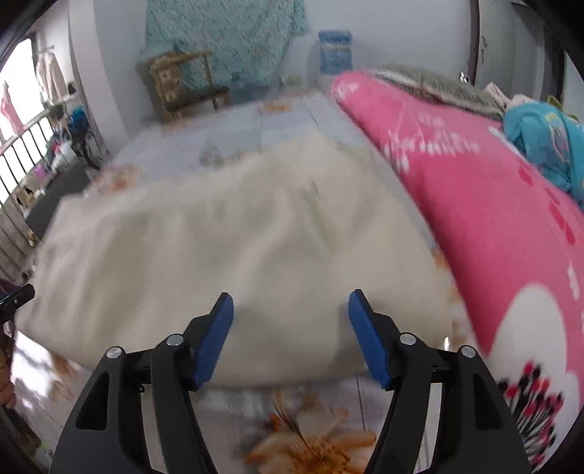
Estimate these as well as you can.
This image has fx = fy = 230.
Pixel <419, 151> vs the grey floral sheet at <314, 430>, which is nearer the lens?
The grey floral sheet at <314, 430>.
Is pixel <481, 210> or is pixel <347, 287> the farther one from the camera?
Pixel <481, 210>.
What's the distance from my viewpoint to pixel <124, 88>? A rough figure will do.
104 centimeters.
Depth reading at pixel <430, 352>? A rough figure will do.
6 centimeters.
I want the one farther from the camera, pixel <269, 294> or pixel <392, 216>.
Pixel <392, 216>.
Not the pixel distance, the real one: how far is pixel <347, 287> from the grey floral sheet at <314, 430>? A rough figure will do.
9 centimeters.
